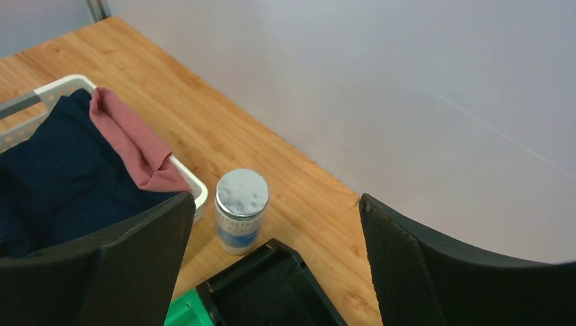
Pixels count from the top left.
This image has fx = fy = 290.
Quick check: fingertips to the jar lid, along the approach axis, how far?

3.6 inches

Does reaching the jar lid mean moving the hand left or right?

left

